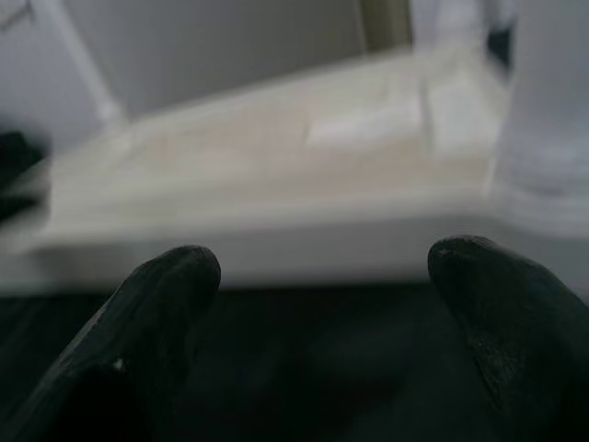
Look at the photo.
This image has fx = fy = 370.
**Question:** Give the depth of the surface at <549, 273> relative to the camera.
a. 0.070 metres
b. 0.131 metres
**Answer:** a. 0.070 metres

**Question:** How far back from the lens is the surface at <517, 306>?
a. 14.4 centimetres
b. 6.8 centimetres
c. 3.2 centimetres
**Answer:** b. 6.8 centimetres

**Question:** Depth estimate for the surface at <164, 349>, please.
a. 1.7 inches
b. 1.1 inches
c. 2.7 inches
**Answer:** c. 2.7 inches

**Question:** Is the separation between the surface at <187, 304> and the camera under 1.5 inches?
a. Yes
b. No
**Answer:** b. No

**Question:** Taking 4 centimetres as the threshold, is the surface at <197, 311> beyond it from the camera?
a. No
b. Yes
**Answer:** b. Yes

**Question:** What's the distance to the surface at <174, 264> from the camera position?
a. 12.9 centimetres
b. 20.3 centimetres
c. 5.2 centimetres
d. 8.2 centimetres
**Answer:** d. 8.2 centimetres

